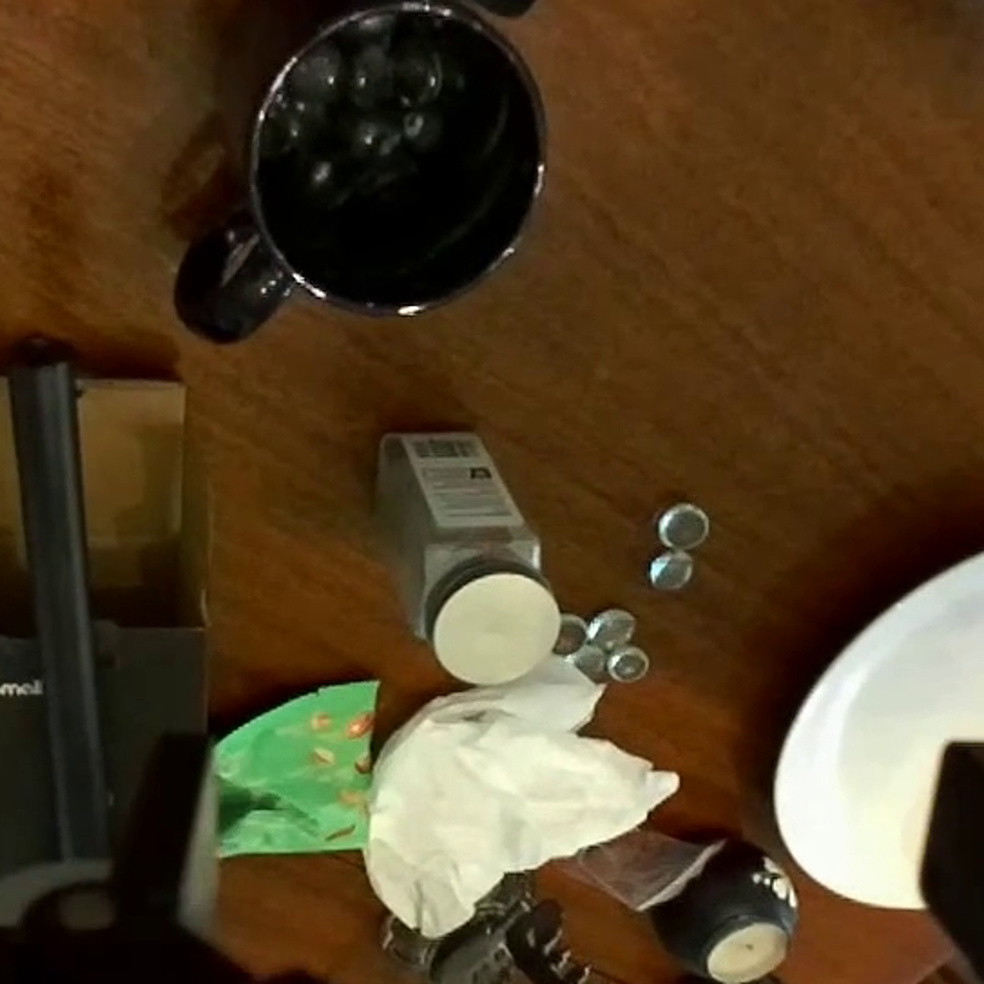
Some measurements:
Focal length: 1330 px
Input: How wide is the tiny white round cap where the fingers would close on it?
A. 1.7 inches B. 2.5 inches
Output: A. 1.7 inches
Input: Is it the tiny white round cap or the crumpled white tissue that's closer to the camera?
A. the tiny white round cap B. the crumpled white tissue
Output: A. the tiny white round cap
